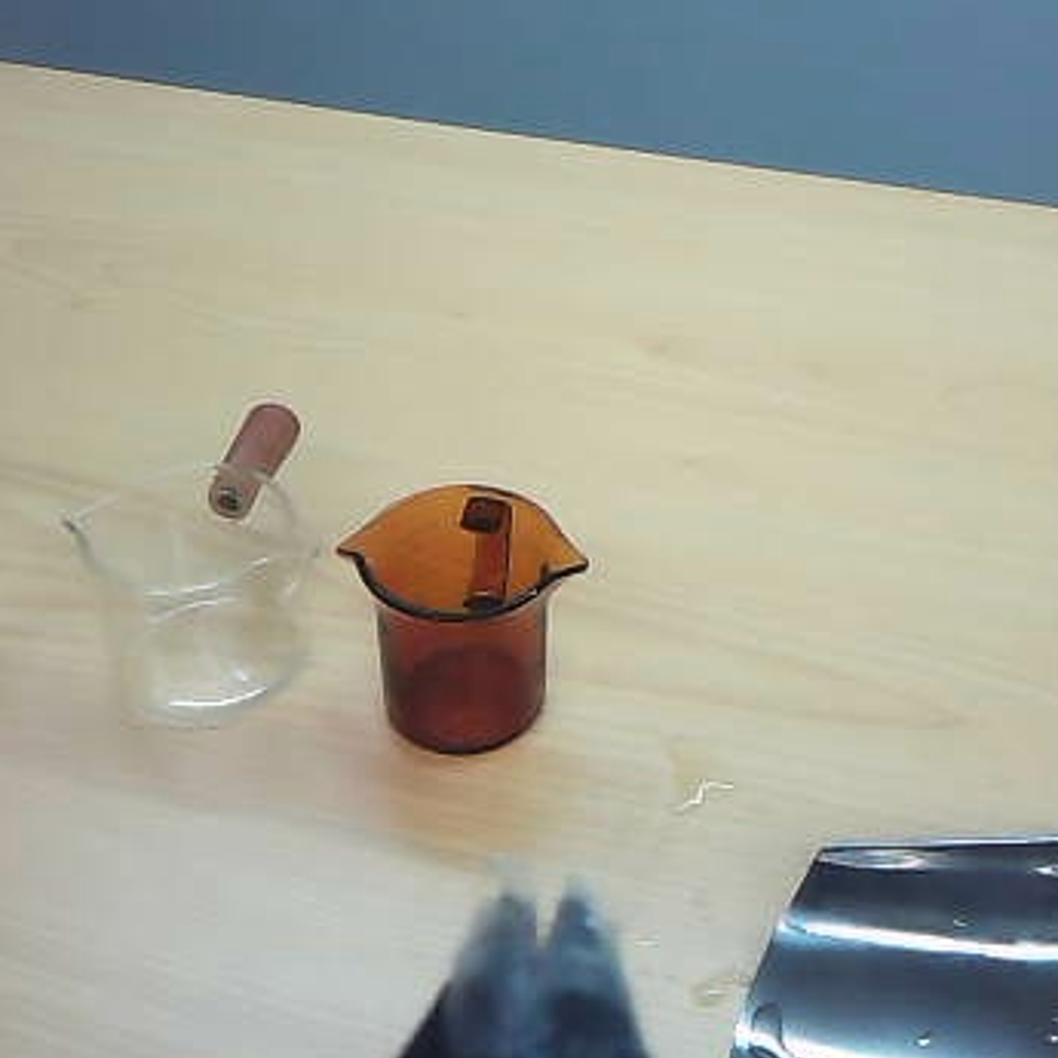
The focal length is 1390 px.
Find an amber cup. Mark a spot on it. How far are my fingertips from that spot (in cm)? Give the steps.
Where the fingertips would meet: at (546, 925), depth ≈ 9.6 cm
Amber cup: at (464, 562), depth ≈ 42.8 cm
Ahead = object depth - fingertip depth = 42.8 - 9.6 = 33.2 cm
Right of the fingertips ≈ -5.6 cm
Down from the fingertips ≈ 1.8 cm
Straight-line distance = √(ahead² + right² + down²) = √(33.2² + (-5.6)² + 1.8²) = 33.7 cm
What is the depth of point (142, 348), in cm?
59.0
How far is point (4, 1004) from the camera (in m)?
0.35
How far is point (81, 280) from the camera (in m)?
0.63
